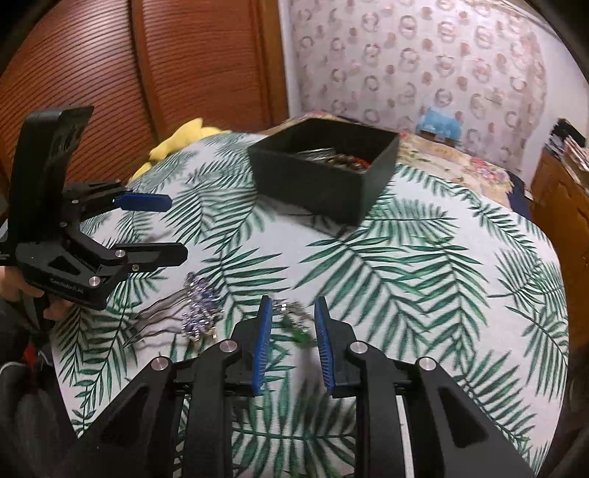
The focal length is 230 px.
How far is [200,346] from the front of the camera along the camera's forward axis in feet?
0.453

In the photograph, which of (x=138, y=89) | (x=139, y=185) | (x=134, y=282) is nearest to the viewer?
(x=134, y=282)

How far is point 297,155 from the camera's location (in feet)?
0.935

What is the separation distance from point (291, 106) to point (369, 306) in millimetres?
2508

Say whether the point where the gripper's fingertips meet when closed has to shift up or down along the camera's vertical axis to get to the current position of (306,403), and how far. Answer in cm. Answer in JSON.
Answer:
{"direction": "down", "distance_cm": 5.4}

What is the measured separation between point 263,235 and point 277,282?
0.183 ft

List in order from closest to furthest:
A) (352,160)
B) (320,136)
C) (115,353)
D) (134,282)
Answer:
(115,353)
(134,282)
(352,160)
(320,136)

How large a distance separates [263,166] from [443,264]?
0.194 meters

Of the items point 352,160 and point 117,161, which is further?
point 117,161

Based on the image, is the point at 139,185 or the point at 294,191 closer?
the point at 294,191

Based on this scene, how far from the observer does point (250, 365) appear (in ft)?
0.231

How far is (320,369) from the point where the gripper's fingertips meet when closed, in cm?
4.1

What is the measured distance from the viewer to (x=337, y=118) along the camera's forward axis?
1.295 meters

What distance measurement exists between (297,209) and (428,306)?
154 mm

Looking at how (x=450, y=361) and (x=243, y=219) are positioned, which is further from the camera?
(x=243, y=219)

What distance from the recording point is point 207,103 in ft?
2.909

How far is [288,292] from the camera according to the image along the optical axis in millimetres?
164

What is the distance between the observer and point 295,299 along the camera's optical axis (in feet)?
0.524

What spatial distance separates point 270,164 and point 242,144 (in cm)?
21.6

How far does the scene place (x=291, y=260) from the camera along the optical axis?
0.605ft

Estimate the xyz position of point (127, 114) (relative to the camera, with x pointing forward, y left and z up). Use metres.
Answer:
(0.623, 0.688, 0.553)

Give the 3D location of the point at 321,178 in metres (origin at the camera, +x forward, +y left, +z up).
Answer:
(0.186, -0.024, 0.060)

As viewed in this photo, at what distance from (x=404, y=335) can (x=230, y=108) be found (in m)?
1.271

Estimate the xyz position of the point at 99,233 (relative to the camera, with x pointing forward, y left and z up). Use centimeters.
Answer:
(24.9, 29.2, 2.2)

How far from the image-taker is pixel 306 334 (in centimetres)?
14.0

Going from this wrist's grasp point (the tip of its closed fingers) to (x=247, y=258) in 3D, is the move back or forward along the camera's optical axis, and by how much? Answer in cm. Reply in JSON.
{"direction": "forward", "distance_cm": 6.1}

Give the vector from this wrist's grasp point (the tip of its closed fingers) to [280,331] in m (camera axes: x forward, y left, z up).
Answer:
(0.014, 0.010, -0.019)
